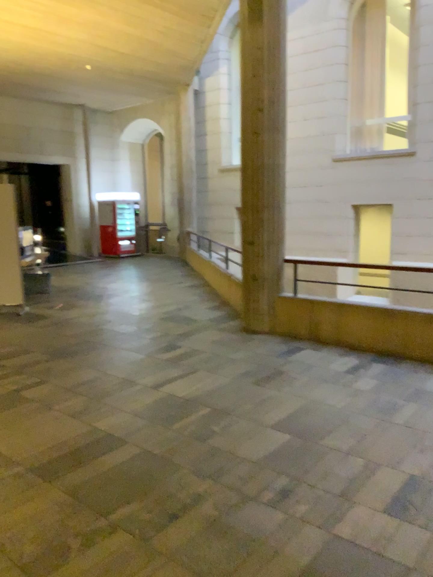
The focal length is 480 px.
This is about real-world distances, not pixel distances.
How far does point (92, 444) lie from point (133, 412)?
522mm

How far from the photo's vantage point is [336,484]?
269 cm

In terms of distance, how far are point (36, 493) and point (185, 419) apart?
3.94 ft

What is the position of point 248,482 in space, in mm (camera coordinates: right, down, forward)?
(184, 1132, 2727)

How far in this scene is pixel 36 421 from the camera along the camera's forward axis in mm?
3541

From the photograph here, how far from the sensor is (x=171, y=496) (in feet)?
8.57

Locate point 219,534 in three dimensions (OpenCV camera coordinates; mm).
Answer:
(15, 1204, 2305)

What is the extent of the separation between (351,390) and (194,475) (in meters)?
1.78

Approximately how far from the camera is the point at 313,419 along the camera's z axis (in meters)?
3.51

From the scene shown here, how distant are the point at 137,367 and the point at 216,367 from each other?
763 millimetres

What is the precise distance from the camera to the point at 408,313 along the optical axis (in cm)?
488

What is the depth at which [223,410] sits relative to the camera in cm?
370

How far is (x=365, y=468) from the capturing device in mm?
2842

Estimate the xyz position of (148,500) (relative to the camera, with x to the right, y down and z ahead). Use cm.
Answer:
(-36, 116, 257)

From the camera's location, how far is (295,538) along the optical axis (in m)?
2.25

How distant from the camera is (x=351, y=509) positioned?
2463mm
